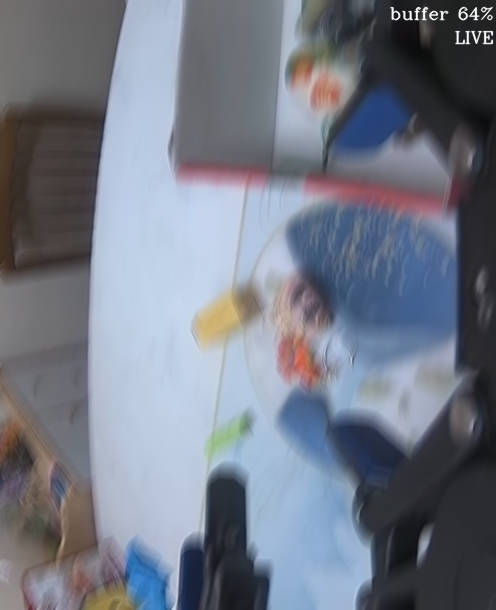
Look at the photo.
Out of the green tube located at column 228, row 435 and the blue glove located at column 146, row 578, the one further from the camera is the blue glove.
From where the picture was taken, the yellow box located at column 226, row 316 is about 424 millimeters away.
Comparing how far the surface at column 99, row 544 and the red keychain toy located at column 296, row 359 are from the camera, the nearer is the red keychain toy located at column 296, row 359.
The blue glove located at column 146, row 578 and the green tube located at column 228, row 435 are 449 millimeters apart.
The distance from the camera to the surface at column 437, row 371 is 316 millimeters.
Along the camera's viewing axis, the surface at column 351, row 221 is 350 millimeters out.
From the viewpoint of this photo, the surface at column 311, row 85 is 300 millimeters away.
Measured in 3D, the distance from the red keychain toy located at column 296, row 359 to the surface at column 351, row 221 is 132 millimeters.
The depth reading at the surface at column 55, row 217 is 1175 millimeters.
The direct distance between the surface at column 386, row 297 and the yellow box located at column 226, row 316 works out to 155 millimeters.
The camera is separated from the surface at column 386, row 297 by 339 millimeters.
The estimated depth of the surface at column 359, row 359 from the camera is 366 millimeters.
